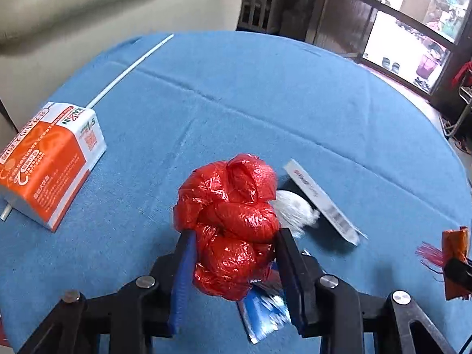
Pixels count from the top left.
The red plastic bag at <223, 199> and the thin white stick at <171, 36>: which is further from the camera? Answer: The thin white stick is more distant.
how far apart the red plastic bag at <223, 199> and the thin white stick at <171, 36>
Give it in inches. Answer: About 23.3 inches, straight-line.
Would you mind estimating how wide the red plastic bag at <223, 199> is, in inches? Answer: 1.6 inches, roughly.
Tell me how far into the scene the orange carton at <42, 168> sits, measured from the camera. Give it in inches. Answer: About 7.3 inches from the camera.
